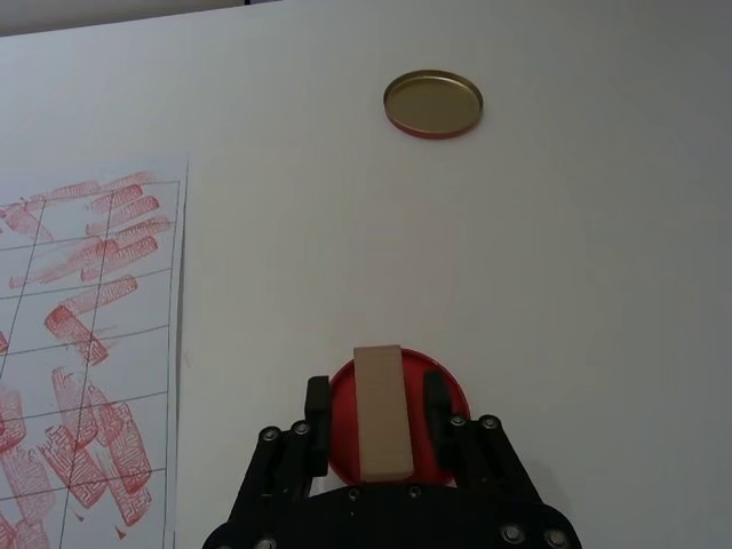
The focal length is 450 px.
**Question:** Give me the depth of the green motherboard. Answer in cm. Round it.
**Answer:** I can't tell, because I don't see any green motherboard.

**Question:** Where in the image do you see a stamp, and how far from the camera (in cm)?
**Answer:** <381, 412>, 16 cm

